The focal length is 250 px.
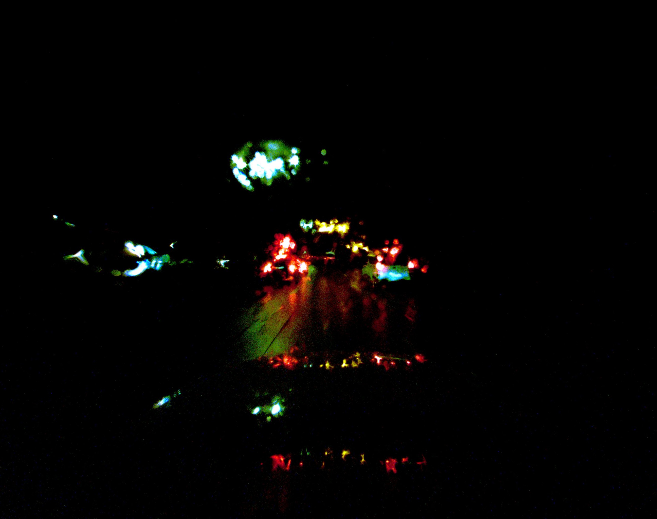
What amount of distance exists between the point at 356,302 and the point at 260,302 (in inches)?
128

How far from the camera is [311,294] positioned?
33.9ft

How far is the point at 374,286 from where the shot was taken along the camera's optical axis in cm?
1107

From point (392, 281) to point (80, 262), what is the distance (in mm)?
67534

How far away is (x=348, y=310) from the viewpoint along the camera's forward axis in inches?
282

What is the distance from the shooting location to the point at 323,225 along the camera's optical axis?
3916 cm

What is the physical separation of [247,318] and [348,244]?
216 ft

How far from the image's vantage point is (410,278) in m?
11.0

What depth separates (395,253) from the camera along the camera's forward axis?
1111 cm

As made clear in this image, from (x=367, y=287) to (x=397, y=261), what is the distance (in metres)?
1.76

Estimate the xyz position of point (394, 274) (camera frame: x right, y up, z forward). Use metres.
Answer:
(2.72, -0.74, 11.01)

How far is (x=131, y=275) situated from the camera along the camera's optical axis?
20.0 meters

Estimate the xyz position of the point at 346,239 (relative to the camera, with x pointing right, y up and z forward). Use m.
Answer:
(3.83, 5.13, 70.27)

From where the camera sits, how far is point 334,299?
29.1 ft

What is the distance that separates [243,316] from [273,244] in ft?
77.2

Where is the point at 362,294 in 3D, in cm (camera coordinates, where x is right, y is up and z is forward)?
(127, -154, 1064)

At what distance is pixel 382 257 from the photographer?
36.4ft
